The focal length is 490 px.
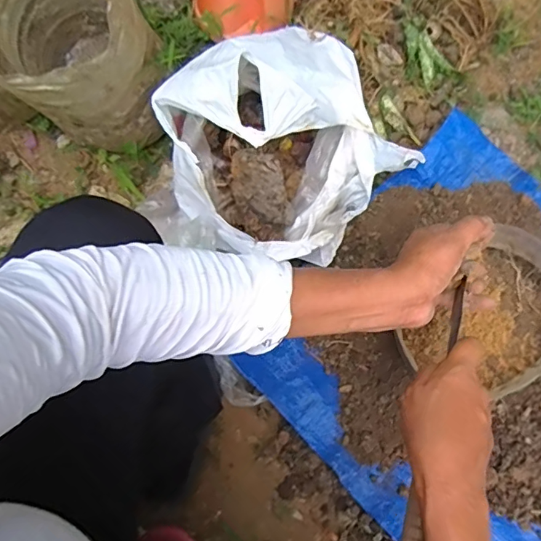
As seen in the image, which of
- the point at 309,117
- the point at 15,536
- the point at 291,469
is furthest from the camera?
the point at 291,469

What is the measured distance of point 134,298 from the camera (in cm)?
30.4

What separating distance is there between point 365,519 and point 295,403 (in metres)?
0.173

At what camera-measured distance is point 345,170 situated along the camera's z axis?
683mm

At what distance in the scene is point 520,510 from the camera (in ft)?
1.984

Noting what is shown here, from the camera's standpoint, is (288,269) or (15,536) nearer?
(15,536)

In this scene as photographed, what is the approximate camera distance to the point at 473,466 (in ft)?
1.088

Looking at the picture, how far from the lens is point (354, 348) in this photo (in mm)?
704

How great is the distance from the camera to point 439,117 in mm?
698

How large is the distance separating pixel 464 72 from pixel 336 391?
507 millimetres

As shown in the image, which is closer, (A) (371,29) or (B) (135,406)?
(B) (135,406)

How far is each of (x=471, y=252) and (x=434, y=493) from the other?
19.8cm

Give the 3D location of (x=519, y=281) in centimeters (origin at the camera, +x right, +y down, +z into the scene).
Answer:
(30.1, 1.3, 55.9)

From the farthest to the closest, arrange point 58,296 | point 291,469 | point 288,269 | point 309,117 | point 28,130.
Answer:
1. point 28,130
2. point 291,469
3. point 309,117
4. point 288,269
5. point 58,296

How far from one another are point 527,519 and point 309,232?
46.3 centimetres

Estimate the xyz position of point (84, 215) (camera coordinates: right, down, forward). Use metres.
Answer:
(-0.143, -0.044, 0.404)

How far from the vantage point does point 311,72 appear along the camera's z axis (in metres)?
0.619

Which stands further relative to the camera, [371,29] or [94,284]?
[371,29]

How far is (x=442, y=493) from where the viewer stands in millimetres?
316

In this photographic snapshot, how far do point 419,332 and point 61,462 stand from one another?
1.247 ft

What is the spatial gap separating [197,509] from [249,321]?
462mm

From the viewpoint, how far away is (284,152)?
73.2cm

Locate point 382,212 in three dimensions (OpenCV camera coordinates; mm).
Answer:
(166, -85, 697)
